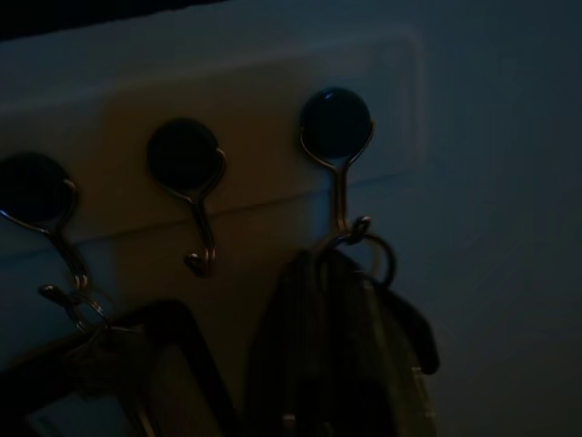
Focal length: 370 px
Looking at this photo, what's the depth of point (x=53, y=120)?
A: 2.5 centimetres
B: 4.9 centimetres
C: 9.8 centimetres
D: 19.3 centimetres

C

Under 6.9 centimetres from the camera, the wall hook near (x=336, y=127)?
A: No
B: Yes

A

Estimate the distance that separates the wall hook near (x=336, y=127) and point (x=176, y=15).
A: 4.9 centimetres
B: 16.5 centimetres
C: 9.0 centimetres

A

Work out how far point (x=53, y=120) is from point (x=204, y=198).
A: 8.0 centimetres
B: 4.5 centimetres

B

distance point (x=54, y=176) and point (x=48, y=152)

0.6 centimetres

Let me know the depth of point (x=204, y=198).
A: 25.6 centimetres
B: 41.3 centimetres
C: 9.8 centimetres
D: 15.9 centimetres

C

